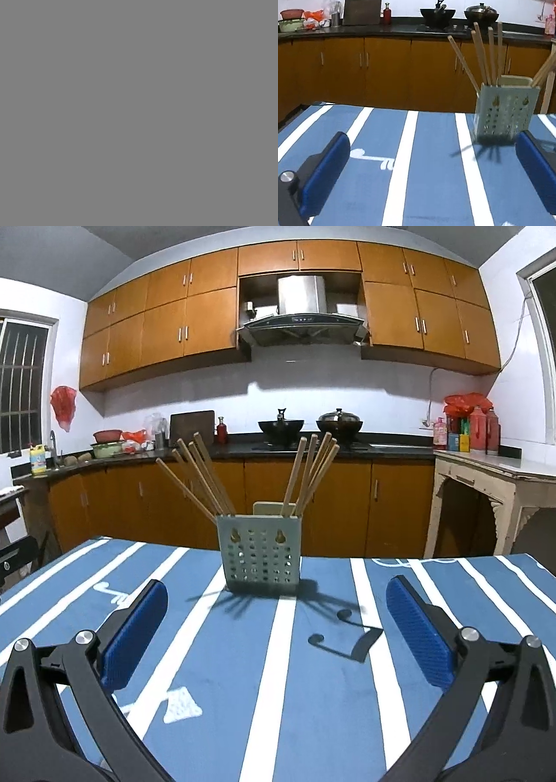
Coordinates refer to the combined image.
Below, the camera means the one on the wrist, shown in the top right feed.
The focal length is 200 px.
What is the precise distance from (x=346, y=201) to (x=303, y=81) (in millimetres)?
1796

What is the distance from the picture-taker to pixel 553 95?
5.139 ft

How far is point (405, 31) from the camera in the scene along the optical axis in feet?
4.96

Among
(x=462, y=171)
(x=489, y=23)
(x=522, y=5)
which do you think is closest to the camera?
(x=462, y=171)

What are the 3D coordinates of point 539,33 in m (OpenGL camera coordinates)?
(1.362, 0.844, -1.818)

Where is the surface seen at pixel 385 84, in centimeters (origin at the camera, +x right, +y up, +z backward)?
(-26.4, 22.9, -165.9)

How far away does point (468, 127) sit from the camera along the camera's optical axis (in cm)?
51.0

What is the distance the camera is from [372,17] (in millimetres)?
1888

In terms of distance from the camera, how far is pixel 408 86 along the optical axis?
5.406ft

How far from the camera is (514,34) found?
1.59 meters

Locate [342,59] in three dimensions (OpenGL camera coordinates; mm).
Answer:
(-641, 428, -1592)

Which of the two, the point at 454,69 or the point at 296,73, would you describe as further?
the point at 296,73

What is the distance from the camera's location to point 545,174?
0.257 feet

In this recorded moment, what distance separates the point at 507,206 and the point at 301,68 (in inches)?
76.72

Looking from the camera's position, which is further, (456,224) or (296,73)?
(296,73)

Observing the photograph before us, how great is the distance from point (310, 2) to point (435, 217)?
253.2 centimetres

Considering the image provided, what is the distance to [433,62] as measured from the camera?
153.2 centimetres

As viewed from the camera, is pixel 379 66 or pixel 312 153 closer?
pixel 312 153

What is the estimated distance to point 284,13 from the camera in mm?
1666

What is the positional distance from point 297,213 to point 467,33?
159.6 centimetres

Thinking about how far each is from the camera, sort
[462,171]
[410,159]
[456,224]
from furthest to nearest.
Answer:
[410,159] → [462,171] → [456,224]

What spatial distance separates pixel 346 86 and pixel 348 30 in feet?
1.62

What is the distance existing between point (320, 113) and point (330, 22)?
1822 mm
